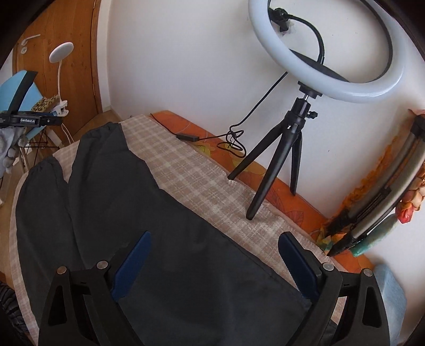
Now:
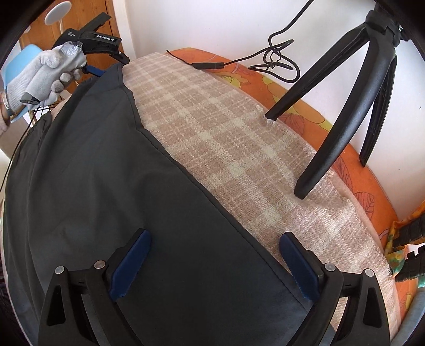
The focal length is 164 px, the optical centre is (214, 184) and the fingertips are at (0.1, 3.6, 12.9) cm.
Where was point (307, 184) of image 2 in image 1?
[252, 212]
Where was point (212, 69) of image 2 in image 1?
[191, 141]
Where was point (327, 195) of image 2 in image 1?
[265, 216]
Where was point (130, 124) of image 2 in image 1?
[148, 183]
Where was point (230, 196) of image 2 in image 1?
[214, 222]
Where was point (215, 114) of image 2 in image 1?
[199, 178]
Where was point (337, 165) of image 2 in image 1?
[273, 199]
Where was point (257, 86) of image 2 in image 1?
[221, 153]
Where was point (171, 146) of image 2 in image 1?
[179, 199]
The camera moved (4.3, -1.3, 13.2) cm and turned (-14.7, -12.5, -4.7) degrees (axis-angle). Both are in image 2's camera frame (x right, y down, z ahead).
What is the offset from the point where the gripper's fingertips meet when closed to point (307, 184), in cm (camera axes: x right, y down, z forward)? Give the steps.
Match in image 1: (252, 212)
Lens distortion: too large to triangulate
Depth ≈ 11.7 cm
Right of the camera ≈ 7.6 cm
Down from the camera ≈ 0.0 cm
Offset = (right, down, depth) − fingertips = (7.6, 0.0, 11.7) − (0.1, 3.6, 12.9) = (7.5, -3.6, -1.2) cm
Would the fingertips close on that exact spot? no
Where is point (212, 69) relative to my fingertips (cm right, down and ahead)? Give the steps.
Match in image 1: (191, 141)
Lens distortion: too large to triangulate
Depth ≈ 22.8 cm
Right of the camera ≈ -0.3 cm
Down from the camera ≈ -19.4 cm
Offset = (right, down, depth) − fingertips = (-0.3, -19.4, 22.8) − (0.1, 3.6, 12.9) = (-0.4, -23.0, 9.9) cm
Would the fingertips close on that exact spot? no
